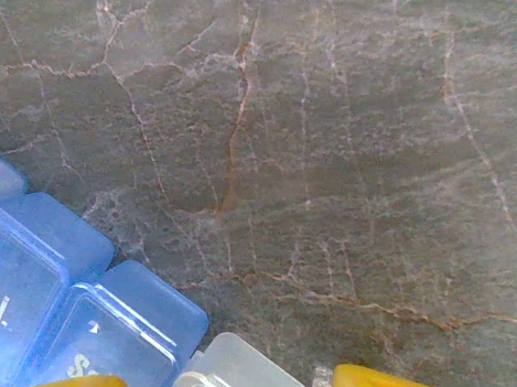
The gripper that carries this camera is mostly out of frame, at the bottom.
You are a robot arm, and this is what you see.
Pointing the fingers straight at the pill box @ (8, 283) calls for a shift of 45 millimetres left and 22 millimetres up.
